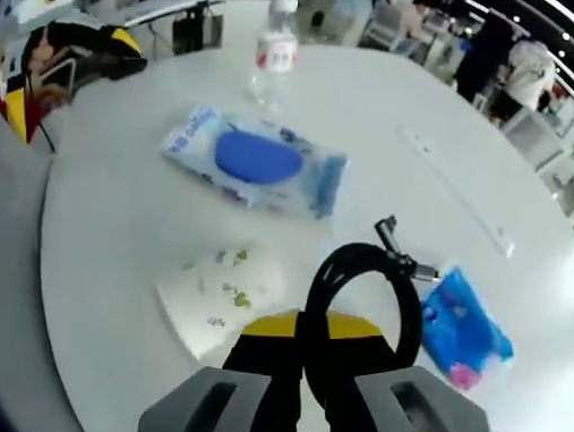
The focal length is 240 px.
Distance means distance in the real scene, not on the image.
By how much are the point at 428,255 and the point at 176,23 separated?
193.6cm

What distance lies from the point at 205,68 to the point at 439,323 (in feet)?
1.871

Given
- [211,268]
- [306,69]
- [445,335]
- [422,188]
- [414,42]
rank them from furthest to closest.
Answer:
[414,42] → [306,69] → [422,188] → [445,335] → [211,268]

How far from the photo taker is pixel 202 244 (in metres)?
0.210

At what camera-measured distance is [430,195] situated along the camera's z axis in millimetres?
296

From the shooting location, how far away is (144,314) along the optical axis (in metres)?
0.164

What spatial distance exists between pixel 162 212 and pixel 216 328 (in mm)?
141

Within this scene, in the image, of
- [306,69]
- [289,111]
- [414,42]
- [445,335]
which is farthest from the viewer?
[414,42]

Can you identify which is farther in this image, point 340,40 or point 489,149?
point 340,40

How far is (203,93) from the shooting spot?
35.5 cm

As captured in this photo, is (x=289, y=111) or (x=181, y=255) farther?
(x=289, y=111)

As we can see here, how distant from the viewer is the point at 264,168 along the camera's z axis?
26.1cm

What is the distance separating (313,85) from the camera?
42.1cm

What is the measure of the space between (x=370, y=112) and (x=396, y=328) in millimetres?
366

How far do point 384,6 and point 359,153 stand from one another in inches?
111.92

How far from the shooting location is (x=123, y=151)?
0.259 meters

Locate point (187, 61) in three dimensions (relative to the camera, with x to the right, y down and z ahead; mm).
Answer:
(-238, -345, 433)

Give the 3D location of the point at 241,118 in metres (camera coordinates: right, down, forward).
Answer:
(-0.065, -0.133, 0.309)

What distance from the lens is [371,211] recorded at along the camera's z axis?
0.859 ft

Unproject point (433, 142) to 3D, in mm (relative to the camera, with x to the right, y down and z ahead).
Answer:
(277, -141, 384)

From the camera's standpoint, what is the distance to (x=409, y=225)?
0.850 feet

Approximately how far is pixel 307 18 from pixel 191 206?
4907 millimetres

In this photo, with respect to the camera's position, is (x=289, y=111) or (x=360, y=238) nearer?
(x=360, y=238)
